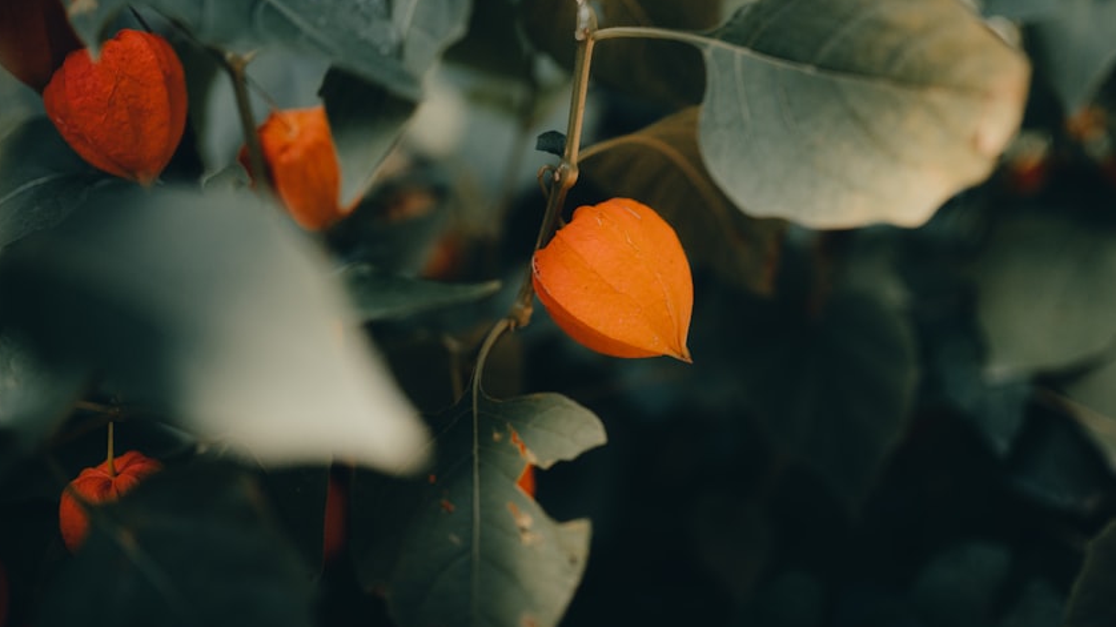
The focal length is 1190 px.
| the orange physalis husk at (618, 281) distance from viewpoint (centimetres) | 29.1 |
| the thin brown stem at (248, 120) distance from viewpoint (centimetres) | 33.0 |
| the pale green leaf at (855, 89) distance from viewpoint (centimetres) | 30.6 |
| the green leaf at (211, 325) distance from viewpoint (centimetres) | 21.9 |
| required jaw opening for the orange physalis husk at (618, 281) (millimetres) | 46 |
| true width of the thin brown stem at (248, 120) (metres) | 0.004 |
